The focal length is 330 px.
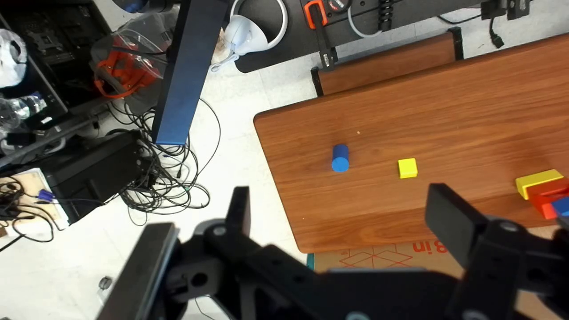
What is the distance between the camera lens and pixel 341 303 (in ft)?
0.24

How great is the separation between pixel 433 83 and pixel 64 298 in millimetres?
3060

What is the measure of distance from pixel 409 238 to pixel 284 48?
0.48 m

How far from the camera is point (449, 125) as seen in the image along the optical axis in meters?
0.58

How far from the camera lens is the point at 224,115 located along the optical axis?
1567 mm

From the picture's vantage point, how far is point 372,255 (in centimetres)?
73.8

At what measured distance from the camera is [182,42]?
26.0 cm

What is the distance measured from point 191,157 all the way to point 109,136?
41.0cm

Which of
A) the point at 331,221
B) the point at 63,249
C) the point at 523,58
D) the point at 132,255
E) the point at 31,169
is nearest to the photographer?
the point at 132,255

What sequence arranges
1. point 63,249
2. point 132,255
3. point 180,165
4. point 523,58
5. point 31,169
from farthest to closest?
point 63,249, point 180,165, point 31,169, point 523,58, point 132,255

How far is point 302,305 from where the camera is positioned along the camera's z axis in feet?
0.24

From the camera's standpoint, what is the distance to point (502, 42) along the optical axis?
3.917 feet

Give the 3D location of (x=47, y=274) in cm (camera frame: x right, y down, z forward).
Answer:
(-177.7, 85.3, 245.0)

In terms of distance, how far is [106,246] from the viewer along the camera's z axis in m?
2.19

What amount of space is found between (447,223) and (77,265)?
277.9 centimetres

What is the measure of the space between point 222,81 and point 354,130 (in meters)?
1.01

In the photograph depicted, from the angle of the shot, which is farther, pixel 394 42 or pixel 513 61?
pixel 394 42

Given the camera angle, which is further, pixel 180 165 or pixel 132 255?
pixel 180 165

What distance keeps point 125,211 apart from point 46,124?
0.96m

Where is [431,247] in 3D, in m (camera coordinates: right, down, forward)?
(0.319, 0.189, 0.706)

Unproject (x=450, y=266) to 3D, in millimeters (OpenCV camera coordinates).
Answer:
(336, 216, 662)

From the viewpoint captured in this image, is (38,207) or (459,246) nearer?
(459,246)

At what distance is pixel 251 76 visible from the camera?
1450mm
